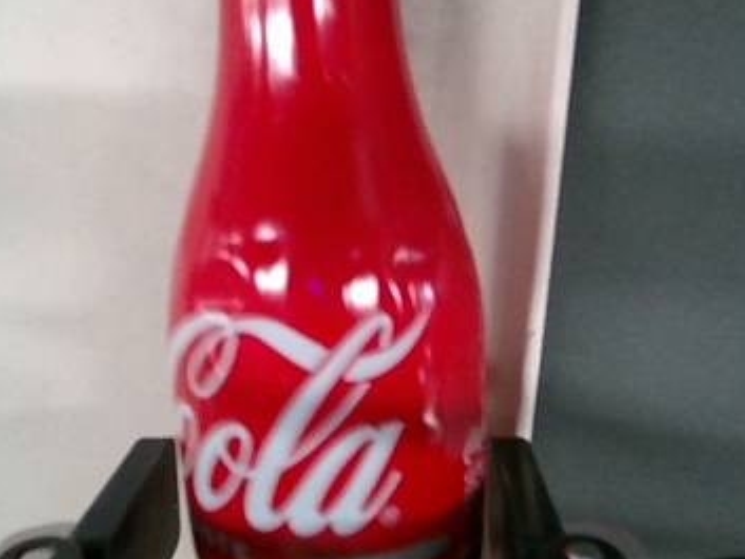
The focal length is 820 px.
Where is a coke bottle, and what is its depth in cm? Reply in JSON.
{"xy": [328, 353], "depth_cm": 12.4}
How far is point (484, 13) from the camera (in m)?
0.168
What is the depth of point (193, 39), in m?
0.171
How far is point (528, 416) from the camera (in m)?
0.177
